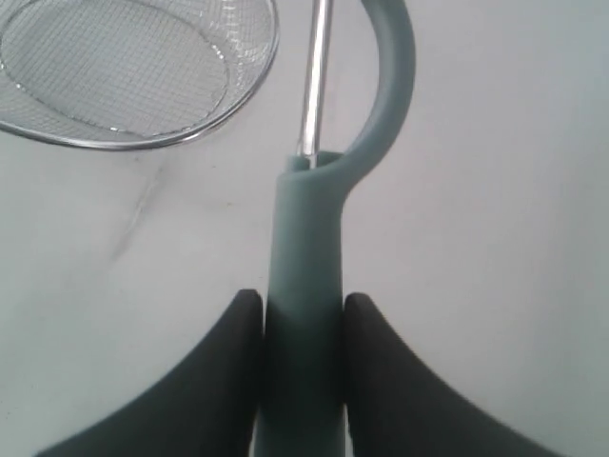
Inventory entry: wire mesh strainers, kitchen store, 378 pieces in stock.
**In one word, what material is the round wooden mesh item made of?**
Metal

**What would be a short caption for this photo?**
Gripper holding a grey-green tool

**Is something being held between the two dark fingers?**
Yes, a grey-green handle.

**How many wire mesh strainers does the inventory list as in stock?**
The inventory lists 378 pieces in stock.

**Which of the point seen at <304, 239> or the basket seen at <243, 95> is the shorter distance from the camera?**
point seen at <304, 239>

